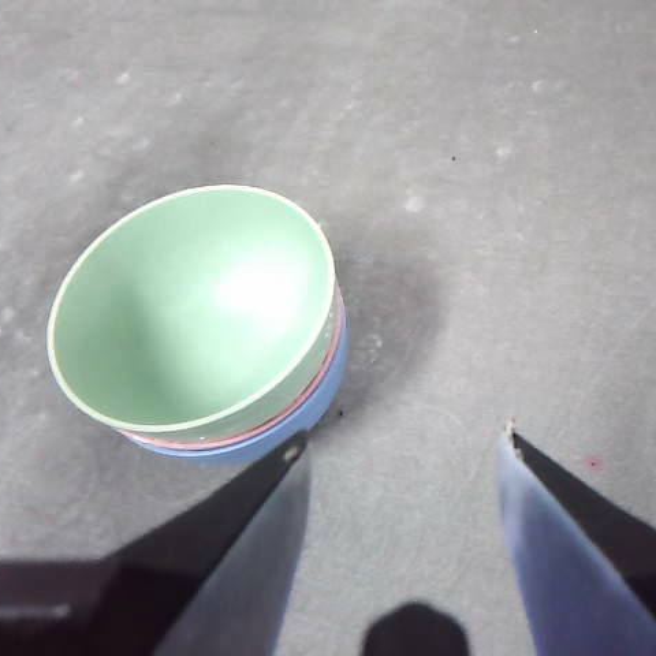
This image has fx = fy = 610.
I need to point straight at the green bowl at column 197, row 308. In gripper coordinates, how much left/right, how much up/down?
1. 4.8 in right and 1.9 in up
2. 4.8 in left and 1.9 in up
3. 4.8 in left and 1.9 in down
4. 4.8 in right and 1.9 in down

3. 4.8 in left and 1.9 in down

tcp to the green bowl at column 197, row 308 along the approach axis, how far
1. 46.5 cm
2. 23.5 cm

2. 23.5 cm

